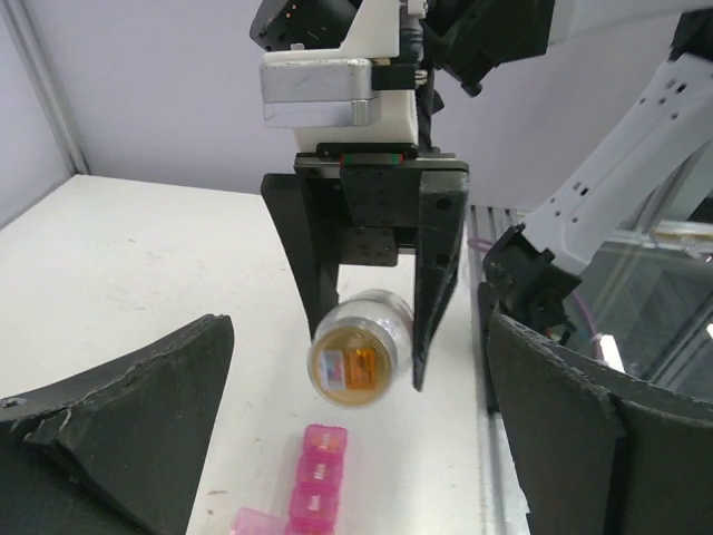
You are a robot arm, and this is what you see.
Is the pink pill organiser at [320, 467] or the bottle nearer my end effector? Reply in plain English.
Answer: Between the bottle and the pink pill organiser at [320, 467], the end-of-arm tool is nearest to the bottle.
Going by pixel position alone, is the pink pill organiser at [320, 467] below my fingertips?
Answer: Yes.
